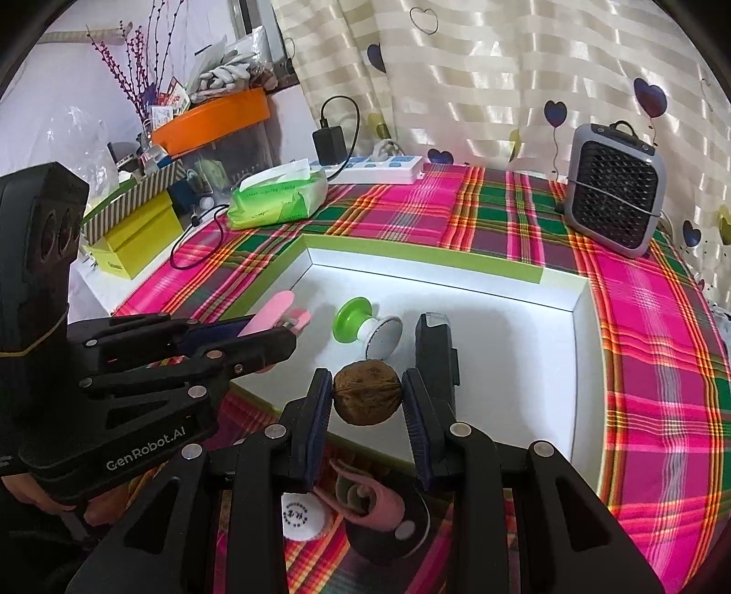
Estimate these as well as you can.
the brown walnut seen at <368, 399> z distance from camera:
4.3 inches
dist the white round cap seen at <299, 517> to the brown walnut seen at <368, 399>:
2.8 inches
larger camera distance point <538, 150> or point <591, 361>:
point <538, 150>
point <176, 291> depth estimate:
11.7 inches
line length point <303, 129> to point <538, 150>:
18.6 inches
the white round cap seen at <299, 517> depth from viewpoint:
4.1 inches
